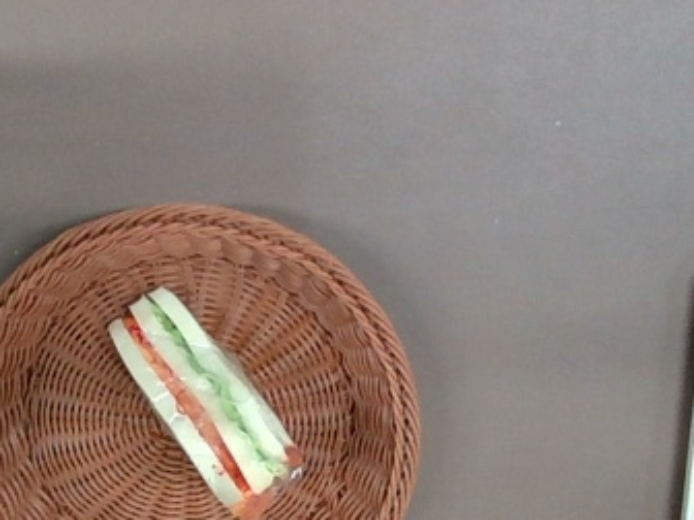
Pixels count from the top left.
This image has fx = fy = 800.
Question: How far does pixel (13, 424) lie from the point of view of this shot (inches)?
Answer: Approx. 19.9 inches

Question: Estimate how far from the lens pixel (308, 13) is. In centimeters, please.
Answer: Approx. 51.8 centimeters

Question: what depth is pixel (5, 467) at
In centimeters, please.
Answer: Approx. 49.9 centimeters

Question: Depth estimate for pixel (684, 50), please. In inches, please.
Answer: Approx. 21.9 inches

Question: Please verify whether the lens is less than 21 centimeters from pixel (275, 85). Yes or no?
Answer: No

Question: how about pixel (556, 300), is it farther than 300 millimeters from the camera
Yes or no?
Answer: Yes

